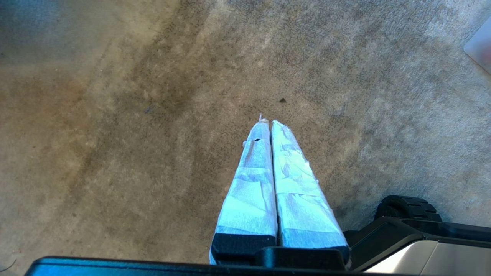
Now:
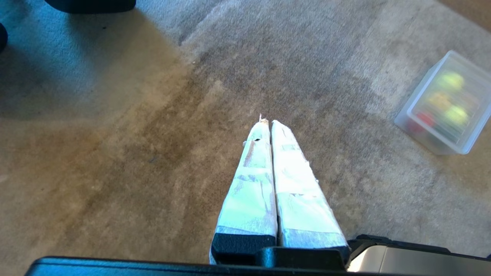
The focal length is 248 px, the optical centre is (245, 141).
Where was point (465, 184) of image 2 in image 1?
out of view
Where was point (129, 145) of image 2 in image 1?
[118, 93]
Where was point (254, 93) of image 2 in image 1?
[271, 14]
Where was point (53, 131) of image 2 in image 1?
[26, 78]
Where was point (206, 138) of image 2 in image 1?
[210, 80]
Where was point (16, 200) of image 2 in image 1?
[10, 159]
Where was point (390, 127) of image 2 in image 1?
[456, 56]
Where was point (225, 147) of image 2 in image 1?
[234, 91]
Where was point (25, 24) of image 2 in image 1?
out of view
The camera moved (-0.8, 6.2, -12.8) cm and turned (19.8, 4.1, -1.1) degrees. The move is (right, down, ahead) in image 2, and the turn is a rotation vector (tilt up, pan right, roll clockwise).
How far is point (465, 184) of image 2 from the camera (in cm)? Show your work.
Same point in image 1: out of view, so can't triangulate
Depth ≈ 68.8 cm
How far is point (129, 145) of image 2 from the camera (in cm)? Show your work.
Same point in image 1: (118, 93)
Lens distortion: small
Corrected for the turn = (118, 93) rotated by (-19.8, -4.1, 1.1) degrees = (96, 177)
Shift in x = 96 - 129 = -33 px
Pixels from centre = 96 - 245 = -149 px
Depth = (focal length · move right - pixels from centre · move ahead) / shift = (248 · (-0.8) - (-149) · (-12.8)) / (-33) = (-198.4 - 1907.2) / (-33) = -2105.6 / (-33) = 63.8 cm
